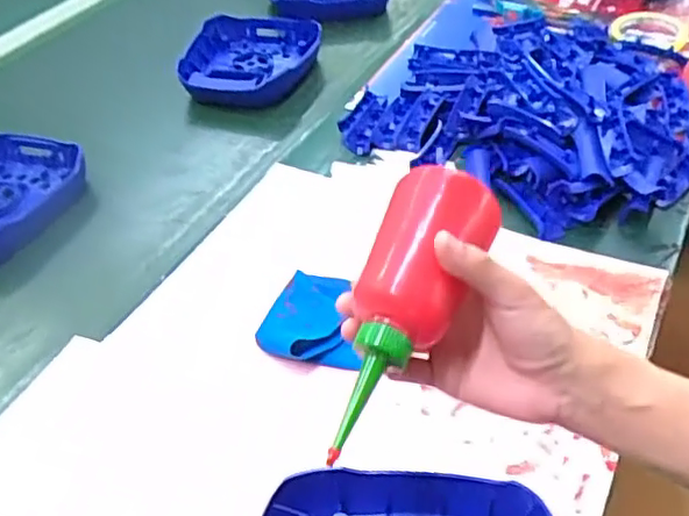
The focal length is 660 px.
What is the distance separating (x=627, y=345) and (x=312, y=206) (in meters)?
0.331

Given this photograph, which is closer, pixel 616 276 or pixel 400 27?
pixel 616 276

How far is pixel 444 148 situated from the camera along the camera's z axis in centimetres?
70.2

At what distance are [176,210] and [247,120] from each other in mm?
198

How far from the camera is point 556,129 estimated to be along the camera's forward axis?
645 millimetres

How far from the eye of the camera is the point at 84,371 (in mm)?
543

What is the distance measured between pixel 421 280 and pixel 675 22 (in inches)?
29.34

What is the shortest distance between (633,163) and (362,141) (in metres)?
0.276

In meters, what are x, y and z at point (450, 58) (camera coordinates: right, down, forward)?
(0.132, -0.248, 0.814)

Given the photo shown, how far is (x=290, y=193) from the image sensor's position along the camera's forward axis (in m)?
0.680

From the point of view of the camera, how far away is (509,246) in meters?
0.603

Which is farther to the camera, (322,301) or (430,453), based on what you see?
(322,301)

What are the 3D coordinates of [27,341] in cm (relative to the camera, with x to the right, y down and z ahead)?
(-28.2, 7.4, 59.1)

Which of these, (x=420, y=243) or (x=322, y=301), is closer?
(x=420, y=243)

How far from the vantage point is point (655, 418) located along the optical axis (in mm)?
360

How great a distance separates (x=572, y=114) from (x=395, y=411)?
36.1 centimetres

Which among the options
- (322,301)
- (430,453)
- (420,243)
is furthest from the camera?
(322,301)

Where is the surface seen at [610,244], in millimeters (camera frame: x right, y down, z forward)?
(244, -12, 601)

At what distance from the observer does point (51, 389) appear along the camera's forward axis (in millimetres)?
530

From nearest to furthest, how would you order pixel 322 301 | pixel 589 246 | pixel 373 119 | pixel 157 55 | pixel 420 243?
1. pixel 420 243
2. pixel 322 301
3. pixel 589 246
4. pixel 373 119
5. pixel 157 55

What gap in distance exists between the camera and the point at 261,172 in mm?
732

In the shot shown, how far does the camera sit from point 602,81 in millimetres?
759

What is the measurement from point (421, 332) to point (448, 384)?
0.062m
